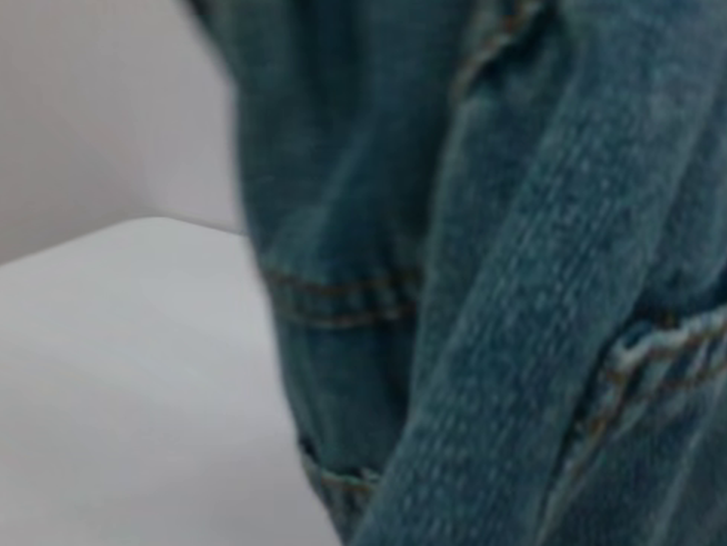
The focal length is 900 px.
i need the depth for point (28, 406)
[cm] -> ~43.2 cm.
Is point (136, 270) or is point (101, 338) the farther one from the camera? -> Point (136, 270).
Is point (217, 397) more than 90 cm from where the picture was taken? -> No.
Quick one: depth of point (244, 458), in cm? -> ~37.4 cm.
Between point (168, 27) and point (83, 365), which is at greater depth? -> Point (168, 27).
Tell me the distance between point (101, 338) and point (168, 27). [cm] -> ~23.4 cm.
